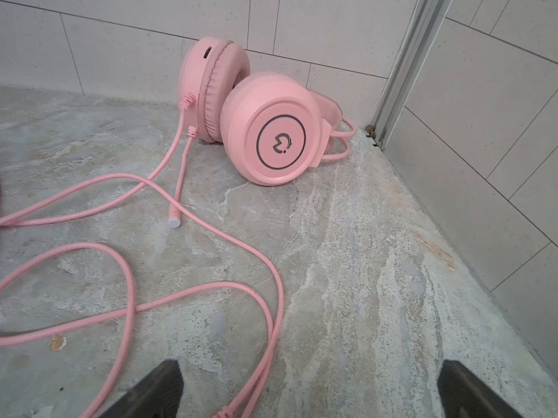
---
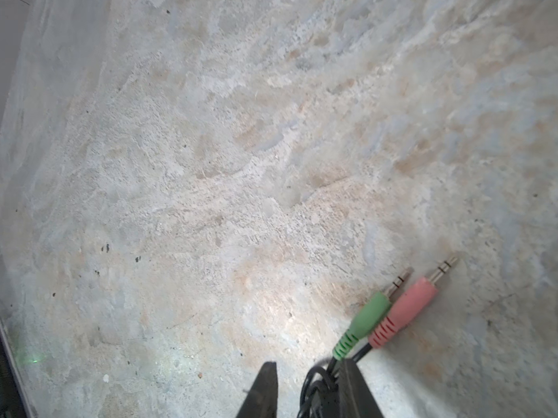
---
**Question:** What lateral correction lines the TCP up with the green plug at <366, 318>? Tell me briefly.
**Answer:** 2.7 centimeters to the right, roughly.

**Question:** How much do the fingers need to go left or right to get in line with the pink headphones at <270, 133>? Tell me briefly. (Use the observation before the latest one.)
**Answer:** Approximately 3.1 centimeters to the left.

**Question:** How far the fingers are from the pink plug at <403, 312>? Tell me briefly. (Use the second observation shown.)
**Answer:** 4.6 centimeters from the fingertips.

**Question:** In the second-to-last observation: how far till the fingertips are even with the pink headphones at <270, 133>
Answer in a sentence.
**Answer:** That'd be 19.3 centimeters.

